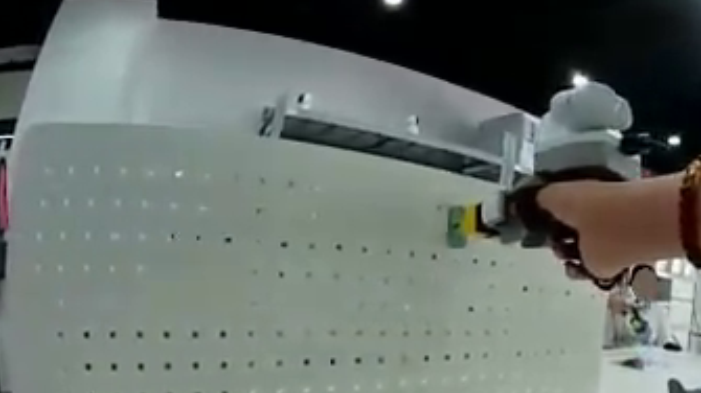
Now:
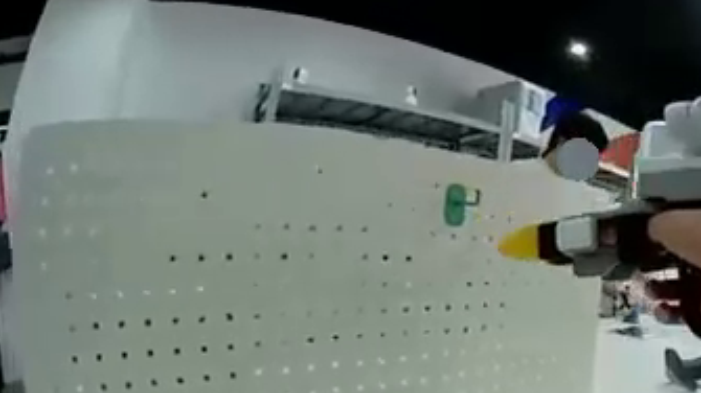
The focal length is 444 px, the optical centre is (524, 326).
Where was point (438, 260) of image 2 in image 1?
[439, 284]
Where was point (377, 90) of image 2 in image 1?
[380, 119]
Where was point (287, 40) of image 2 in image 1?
[292, 66]
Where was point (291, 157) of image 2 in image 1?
[292, 172]
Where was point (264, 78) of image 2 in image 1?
[269, 102]
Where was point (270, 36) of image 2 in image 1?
[275, 61]
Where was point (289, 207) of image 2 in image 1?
[288, 224]
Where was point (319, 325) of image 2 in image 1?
[316, 346]
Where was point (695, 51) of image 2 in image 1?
[695, 82]
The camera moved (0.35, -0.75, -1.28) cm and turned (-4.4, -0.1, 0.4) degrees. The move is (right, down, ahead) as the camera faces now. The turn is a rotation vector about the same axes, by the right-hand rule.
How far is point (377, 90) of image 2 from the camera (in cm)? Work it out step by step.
Same point in image 1: (380, 119)
Lens distortion: too large to triangulate
Depth by eye ≈ 264.1 cm
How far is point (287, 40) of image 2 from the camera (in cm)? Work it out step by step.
Same point in image 1: (292, 66)
Lens distortion: too large to triangulate
Depth by eye ≈ 211.2 cm
